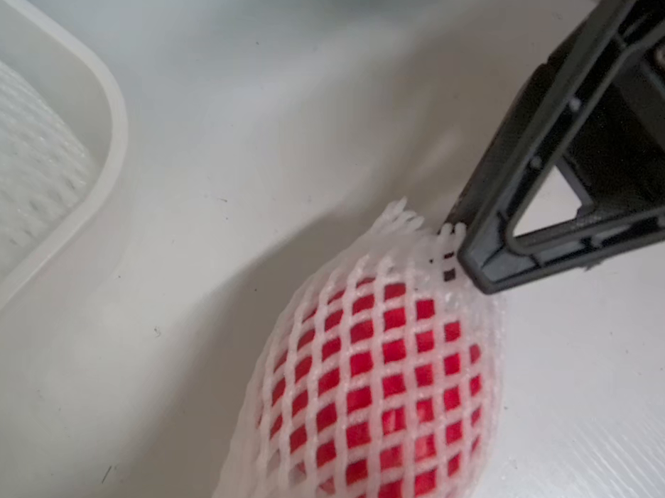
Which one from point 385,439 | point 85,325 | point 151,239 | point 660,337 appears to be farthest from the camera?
point 660,337

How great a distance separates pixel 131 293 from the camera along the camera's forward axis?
19.8 centimetres

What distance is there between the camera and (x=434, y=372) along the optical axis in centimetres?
13.9

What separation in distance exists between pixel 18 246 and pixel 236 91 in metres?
0.14

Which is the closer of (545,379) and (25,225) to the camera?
(25,225)

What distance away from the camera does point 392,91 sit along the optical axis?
0.891 feet

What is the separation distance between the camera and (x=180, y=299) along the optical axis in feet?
0.66

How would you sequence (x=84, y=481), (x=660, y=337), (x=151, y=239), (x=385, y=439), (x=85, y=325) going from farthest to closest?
(x=660, y=337) → (x=151, y=239) → (x=85, y=325) → (x=84, y=481) → (x=385, y=439)

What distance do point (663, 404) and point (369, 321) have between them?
0.558 feet

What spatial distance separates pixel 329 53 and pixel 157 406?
0.20 metres

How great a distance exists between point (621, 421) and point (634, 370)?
25mm

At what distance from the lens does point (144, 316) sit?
19.5 centimetres

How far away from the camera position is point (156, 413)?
0.18 metres

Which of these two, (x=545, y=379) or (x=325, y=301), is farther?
(x=545, y=379)

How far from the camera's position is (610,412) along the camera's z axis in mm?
220

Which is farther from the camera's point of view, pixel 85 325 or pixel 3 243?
pixel 85 325

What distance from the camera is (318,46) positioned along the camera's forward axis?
0.905 ft

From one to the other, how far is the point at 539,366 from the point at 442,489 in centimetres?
11.2

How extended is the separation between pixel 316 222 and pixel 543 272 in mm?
111

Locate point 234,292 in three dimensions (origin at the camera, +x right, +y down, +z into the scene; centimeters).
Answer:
(-4.4, 1.9, 20.7)

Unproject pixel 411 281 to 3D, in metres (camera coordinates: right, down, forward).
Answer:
(0.024, 0.010, 0.149)

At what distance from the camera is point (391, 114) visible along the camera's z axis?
264 millimetres

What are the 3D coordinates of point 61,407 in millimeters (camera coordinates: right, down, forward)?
(-107, 59, 176)
